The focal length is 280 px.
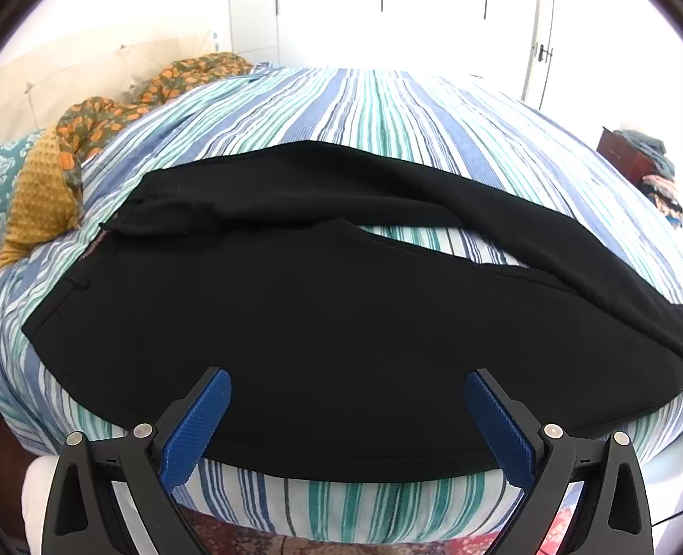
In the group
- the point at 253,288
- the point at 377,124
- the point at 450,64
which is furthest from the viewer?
the point at 450,64

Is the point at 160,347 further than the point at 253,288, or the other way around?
the point at 253,288

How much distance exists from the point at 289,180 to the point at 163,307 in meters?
0.22

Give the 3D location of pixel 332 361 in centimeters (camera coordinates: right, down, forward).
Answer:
(-0.6, 5.2, 17.1)

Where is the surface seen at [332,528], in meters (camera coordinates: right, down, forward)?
(-0.006, 0.148, 0.119)

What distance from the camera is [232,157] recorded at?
399 mm

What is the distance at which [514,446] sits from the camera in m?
0.06

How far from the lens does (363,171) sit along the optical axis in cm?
32.8

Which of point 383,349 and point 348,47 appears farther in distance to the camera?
point 348,47

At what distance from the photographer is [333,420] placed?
0.469 feet

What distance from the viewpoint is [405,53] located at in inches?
64.91

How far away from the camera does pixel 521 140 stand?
20.90 inches

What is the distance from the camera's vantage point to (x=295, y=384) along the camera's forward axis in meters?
0.16

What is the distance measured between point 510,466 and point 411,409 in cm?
8.8

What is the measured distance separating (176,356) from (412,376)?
159 mm

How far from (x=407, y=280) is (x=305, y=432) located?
140 mm

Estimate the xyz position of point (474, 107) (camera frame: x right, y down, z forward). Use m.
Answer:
(0.433, -0.566, 0.736)

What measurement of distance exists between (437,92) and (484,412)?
1.12m

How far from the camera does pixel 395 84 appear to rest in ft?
3.06

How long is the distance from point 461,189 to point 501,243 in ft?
0.26

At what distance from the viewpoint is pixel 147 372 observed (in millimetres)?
156

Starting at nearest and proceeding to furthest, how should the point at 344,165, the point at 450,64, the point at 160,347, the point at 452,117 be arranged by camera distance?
the point at 160,347, the point at 344,165, the point at 452,117, the point at 450,64

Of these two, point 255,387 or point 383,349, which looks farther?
point 383,349
